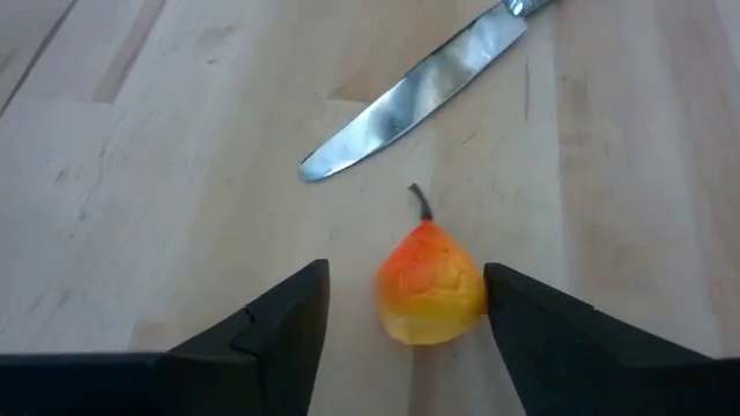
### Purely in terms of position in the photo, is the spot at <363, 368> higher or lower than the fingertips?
Lower.

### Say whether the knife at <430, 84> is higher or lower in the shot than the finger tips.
Higher.

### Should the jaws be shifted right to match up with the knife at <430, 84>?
Yep.

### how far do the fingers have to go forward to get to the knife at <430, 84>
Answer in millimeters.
61

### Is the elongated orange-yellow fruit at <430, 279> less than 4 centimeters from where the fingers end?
Yep.

